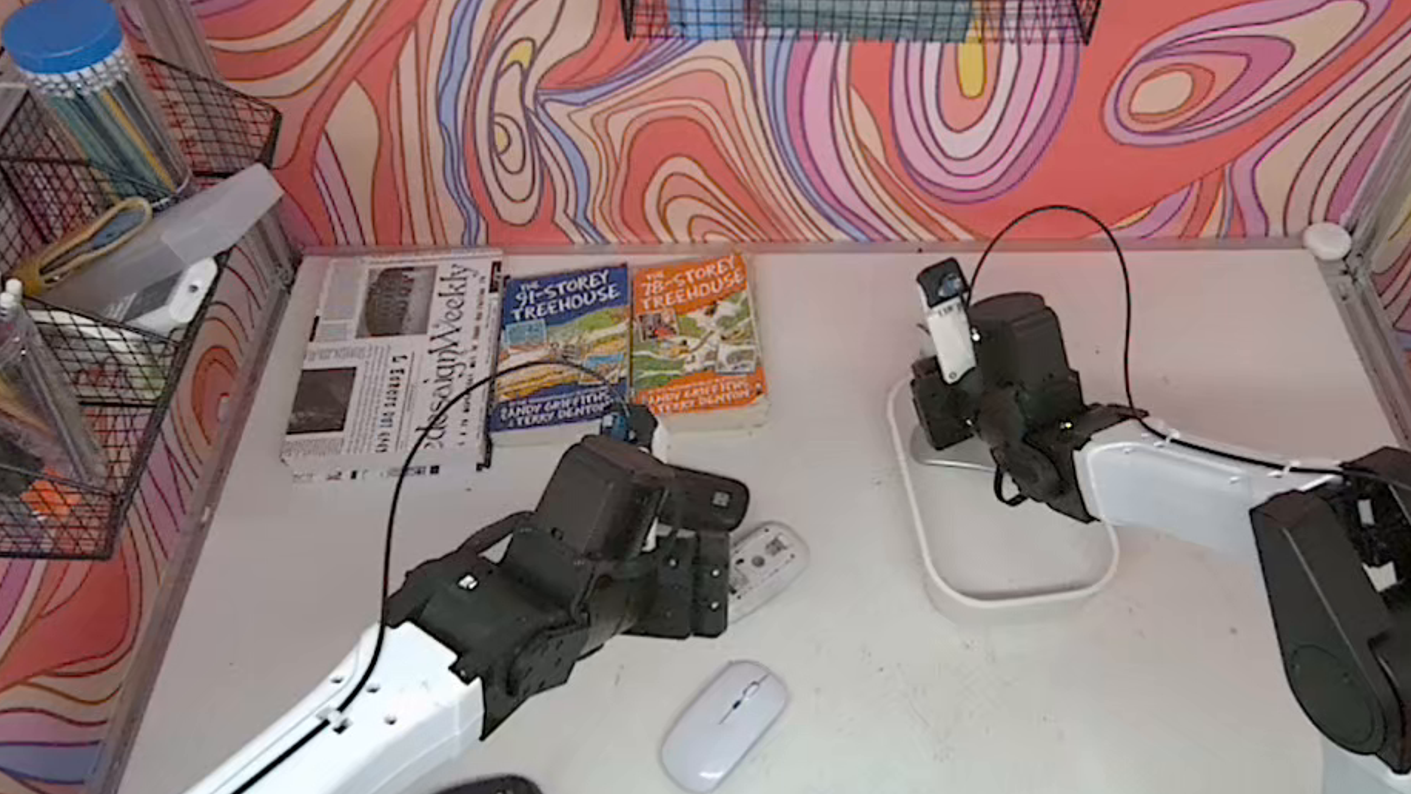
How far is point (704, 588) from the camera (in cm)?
73.3
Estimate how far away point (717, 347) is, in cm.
110.7
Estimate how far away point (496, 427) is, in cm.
105.0
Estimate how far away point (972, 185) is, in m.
1.209
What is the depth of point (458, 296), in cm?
112.9
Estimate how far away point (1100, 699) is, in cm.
91.7
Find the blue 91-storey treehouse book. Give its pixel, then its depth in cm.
(583, 316), 113.6 cm
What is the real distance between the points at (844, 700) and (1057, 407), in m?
0.305
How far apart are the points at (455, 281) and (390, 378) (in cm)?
13.2
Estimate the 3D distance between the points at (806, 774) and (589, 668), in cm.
19.7
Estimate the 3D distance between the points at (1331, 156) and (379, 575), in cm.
105.2
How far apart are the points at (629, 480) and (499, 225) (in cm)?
69.9
